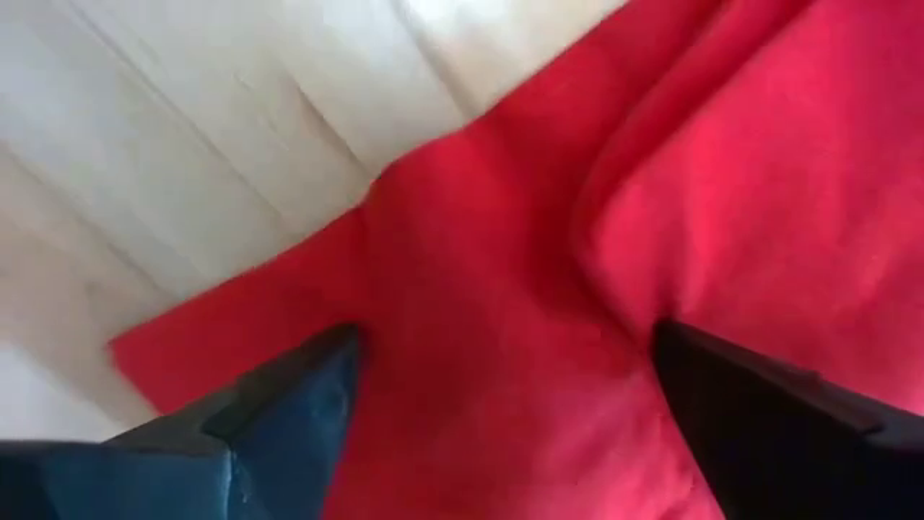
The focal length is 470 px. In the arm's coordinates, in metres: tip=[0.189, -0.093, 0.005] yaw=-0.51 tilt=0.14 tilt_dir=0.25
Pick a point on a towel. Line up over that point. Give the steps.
Towel: pixel (491, 217)
Where the gripper would land: (510, 339)
Gap right in the image ≈ -0.004 m
Gap up in the image ≈ 0.028 m
Image right, in the arm's axes = (cos(yaw), sin(yaw)) = (cos(-0.51), sin(-0.51)) = (0.873, -0.488)
Image up, in the arm's axes = (-sin(yaw), cos(yaw)) = (0.488, 0.873)
Move = gap right · image right + gap up · image up = -0.004 · (0.873, -0.488) + 0.028 · (0.488, 0.873) = (0.010, 0.026) m
Goal = tip + move = (0.189, -0.093) + (0.010, 0.026) = (0.199, -0.067) m
Distance to move = √(0.010² + 0.026²) = 0.028 m
Lined up before moving (within 0.02 m)? 0.028 ≥ 0.02, so no
